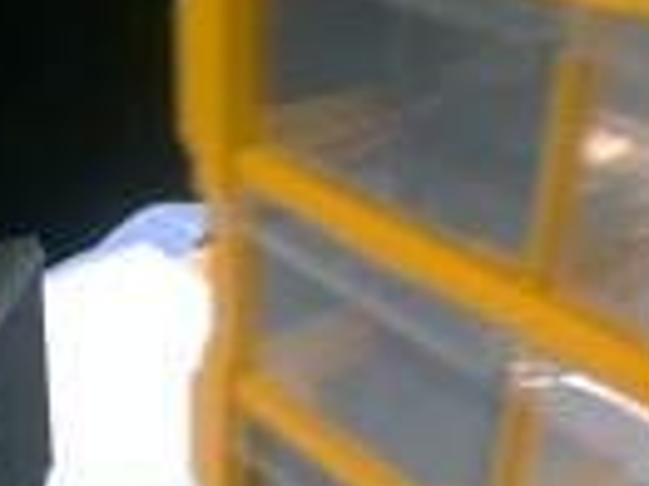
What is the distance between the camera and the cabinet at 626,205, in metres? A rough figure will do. That's 0.27 m.
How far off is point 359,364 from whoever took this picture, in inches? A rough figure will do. Maybe 14 in.
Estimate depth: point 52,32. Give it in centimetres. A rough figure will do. I'd say 136 cm.
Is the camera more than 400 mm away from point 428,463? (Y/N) N
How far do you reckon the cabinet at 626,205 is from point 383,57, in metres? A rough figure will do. Around 0.08 m, point to point.
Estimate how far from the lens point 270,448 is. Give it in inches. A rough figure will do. The camera is 16 in from point 270,448.
